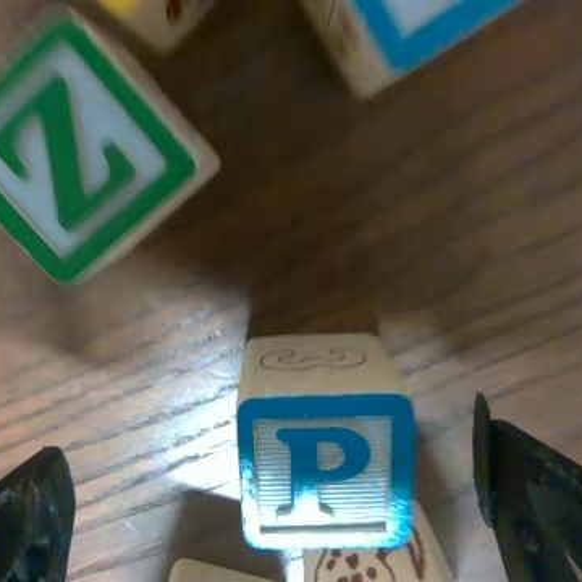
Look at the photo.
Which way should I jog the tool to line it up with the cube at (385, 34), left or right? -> right
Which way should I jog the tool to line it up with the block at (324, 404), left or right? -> right
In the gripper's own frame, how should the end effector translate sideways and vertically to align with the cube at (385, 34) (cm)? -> 1.8 right / 7.3 up
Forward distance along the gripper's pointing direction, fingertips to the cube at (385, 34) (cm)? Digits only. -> 1.0
